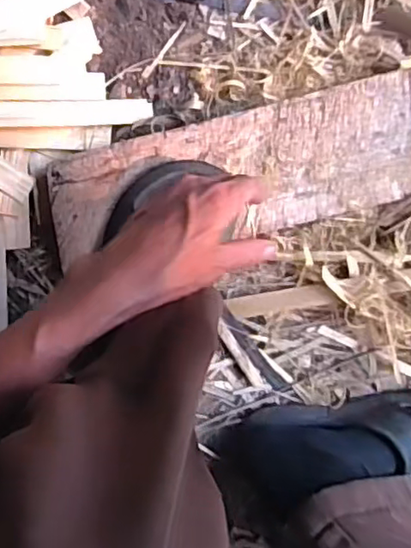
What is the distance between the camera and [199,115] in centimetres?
59.0

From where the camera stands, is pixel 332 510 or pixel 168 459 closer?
pixel 168 459

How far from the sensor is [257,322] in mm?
640

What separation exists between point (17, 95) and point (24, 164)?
0.240ft

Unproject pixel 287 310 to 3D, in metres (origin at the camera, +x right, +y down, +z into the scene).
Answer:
(0.079, 0.033, 0.634)

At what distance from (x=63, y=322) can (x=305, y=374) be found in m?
0.372

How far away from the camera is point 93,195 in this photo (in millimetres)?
552

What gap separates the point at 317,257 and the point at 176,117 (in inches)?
7.75

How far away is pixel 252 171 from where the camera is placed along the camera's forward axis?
575 millimetres

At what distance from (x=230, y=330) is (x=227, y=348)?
0.83 inches

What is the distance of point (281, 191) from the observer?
57.9cm

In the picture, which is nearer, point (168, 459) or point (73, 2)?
point (168, 459)

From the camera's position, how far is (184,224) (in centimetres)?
37.1

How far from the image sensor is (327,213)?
587 millimetres

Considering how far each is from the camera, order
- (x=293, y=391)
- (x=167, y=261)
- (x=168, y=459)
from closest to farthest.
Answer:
(x=168, y=459) < (x=167, y=261) < (x=293, y=391)

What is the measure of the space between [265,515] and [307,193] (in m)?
0.380

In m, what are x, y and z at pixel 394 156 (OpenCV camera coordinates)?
(0.173, -0.114, 0.581)

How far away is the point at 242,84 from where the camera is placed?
1.947 ft

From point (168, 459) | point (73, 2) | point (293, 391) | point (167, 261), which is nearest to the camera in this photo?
point (168, 459)

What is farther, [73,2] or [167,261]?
[73,2]

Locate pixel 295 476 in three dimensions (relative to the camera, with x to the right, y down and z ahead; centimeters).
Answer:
(8.0, 19.0, 61.9)

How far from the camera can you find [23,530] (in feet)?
0.562

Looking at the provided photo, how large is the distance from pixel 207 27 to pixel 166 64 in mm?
55
